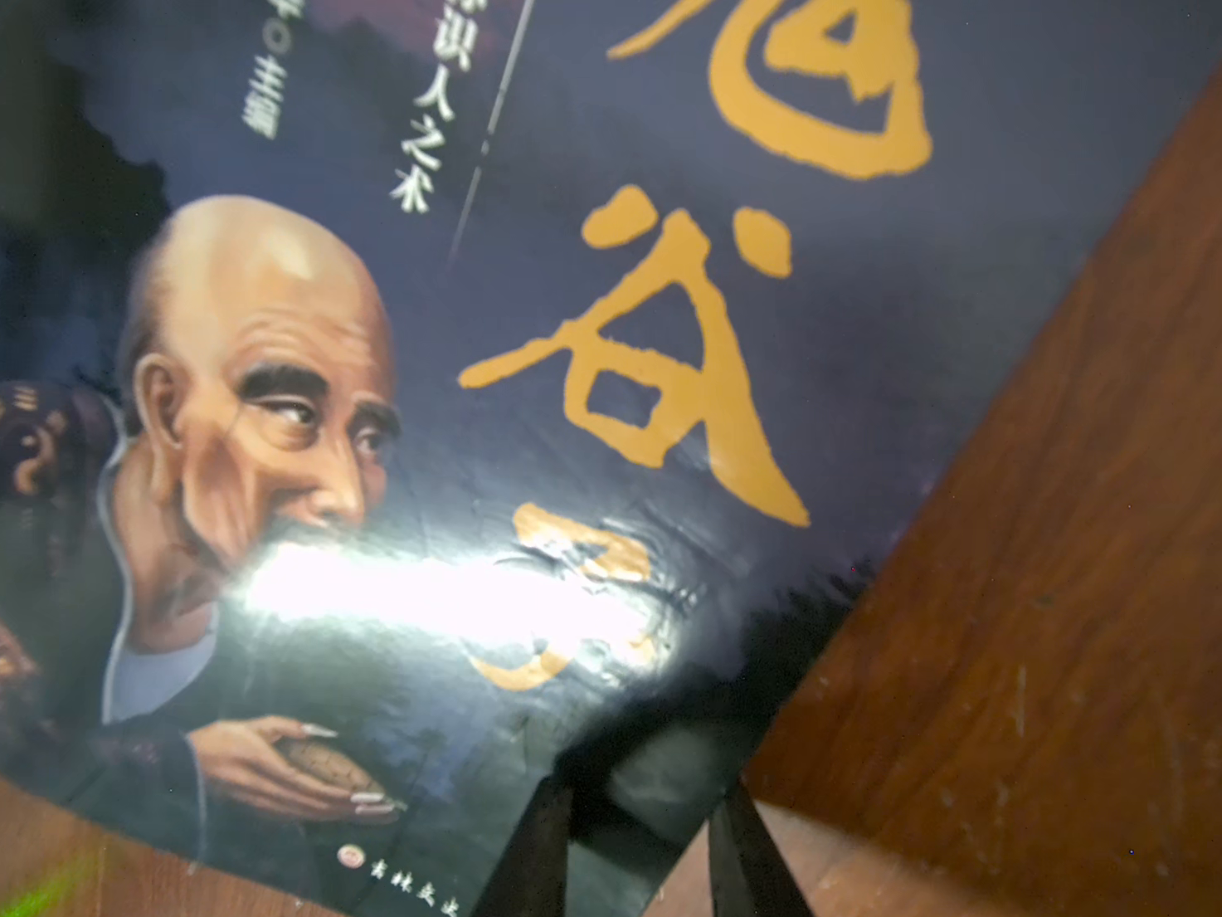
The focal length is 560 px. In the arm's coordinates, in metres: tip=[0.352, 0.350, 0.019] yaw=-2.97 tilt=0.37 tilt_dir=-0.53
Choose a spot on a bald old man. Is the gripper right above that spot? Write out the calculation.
Bald old man: at (272, 397)
Spot straight below the gripper: (658, 805)
Error right in the picture: about -0.061 m
Error up in the picture: about 0.064 m
Picture right, in the arm's axes = (cos(yaw), sin(yaw)) = (cos(-2.97), sin(-2.97)) = (-0.985, -0.171)
Picture up, in the arm's axes = (-sin(yaw), cos(yaw)) = (0.171, -0.985)
Move = error right * picture right + error up * picture up = -0.061 * (-0.985, -0.171) + 0.064 * (0.171, -0.985) = (0.071, -0.053) m
New position = tip + move = (0.352, 0.350) + (0.071, -0.053) = (0.423, 0.297) m
Distance to move = sqrt(0.071^2 + (-0.053)^2) = 0.089 m
Lined up (within 0.02 m)? 0.089 >= 0.02, so no
